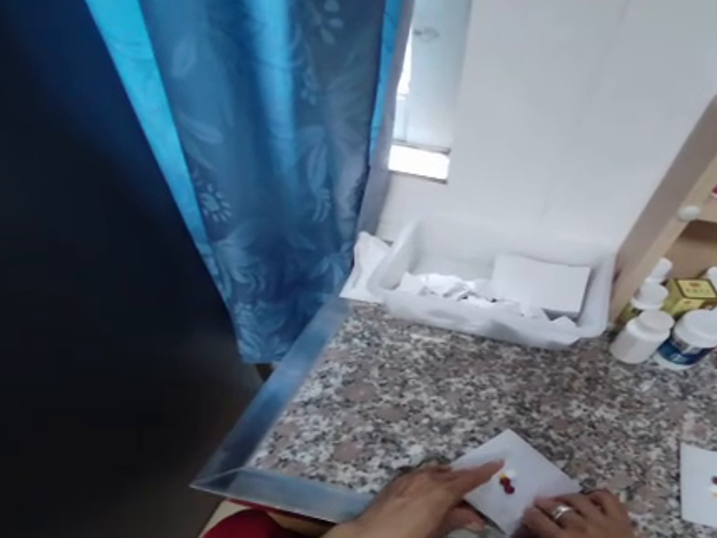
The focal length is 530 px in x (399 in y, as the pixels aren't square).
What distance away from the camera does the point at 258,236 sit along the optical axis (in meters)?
0.69

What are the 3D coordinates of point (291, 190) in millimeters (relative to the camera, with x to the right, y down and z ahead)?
(-74, -115, 686)

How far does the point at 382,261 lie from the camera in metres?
0.63

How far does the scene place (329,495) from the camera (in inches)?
17.14

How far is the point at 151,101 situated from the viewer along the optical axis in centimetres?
59.5

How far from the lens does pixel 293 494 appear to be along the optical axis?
0.44 meters

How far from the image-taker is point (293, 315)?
80.3cm

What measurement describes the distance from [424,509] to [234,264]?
467 millimetres

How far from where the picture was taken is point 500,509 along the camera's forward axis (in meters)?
0.41

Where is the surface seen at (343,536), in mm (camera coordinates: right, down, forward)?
(-13, 260, 348)

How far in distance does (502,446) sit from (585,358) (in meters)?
0.19

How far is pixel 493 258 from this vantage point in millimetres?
672

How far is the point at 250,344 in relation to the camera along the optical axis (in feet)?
2.77

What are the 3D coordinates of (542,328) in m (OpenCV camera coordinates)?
(0.206, 0.088, 0.566)
